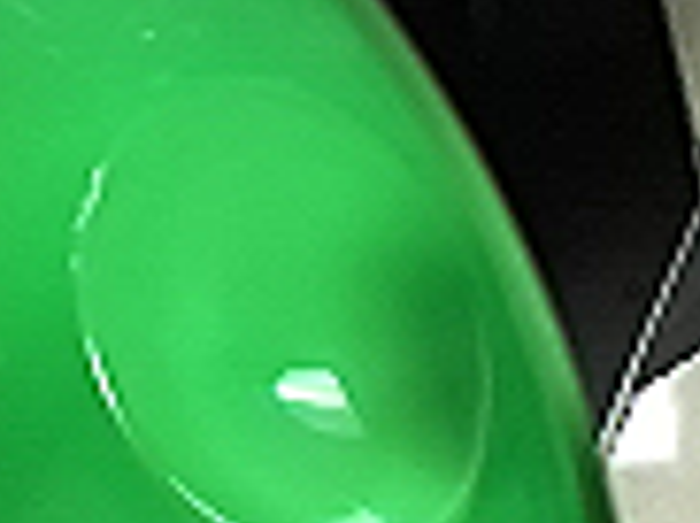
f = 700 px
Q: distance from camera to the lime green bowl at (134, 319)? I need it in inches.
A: 6.9
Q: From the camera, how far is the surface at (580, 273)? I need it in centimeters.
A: 39.6
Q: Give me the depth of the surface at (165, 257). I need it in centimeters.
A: 16.8
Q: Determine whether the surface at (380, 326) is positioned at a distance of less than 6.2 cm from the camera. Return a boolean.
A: False
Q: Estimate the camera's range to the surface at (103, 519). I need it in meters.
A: 0.179
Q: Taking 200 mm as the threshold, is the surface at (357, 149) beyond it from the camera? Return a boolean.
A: False
